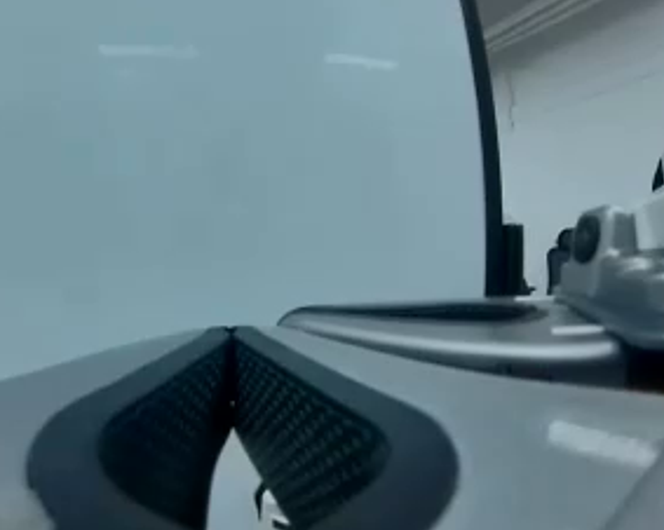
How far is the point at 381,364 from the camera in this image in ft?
0.307

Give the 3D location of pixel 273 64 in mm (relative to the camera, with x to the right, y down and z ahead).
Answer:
(-40, -157, 249)

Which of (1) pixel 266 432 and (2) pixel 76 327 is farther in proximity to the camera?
(2) pixel 76 327

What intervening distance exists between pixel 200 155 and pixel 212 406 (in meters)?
0.194

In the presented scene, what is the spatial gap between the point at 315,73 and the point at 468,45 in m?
0.167

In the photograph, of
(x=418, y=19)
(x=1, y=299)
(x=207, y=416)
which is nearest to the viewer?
(x=207, y=416)

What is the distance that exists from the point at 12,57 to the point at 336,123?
27.9cm

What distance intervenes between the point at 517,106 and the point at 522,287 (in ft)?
10.173

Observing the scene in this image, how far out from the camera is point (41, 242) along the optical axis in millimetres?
208

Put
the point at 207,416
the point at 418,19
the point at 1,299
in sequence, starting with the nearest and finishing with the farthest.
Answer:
the point at 207,416, the point at 1,299, the point at 418,19

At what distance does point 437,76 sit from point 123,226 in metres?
0.302

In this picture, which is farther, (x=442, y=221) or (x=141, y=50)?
(x=442, y=221)

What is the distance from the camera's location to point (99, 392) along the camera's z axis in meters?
0.065

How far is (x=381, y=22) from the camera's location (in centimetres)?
27.7

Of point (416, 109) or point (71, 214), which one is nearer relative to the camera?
point (71, 214)

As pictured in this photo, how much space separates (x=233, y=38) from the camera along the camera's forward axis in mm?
234

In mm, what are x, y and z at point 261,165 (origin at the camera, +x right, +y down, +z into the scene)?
(-51, -74, 259)

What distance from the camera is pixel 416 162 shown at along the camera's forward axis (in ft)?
1.001

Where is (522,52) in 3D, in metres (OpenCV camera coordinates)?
(1.788, -1.672, 2.747)

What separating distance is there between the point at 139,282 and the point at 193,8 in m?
0.227

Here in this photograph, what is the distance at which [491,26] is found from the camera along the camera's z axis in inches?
108.23

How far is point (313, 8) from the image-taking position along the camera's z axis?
25.3 cm

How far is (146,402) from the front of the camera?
7.0cm
